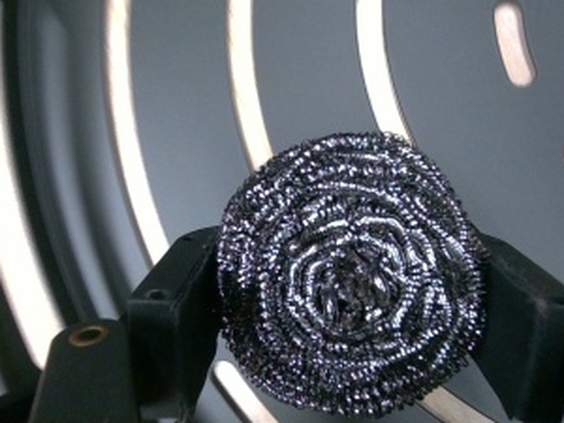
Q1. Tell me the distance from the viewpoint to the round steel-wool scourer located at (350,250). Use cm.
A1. 6.7 centimetres

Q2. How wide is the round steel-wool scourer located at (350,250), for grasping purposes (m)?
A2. 0.045 metres

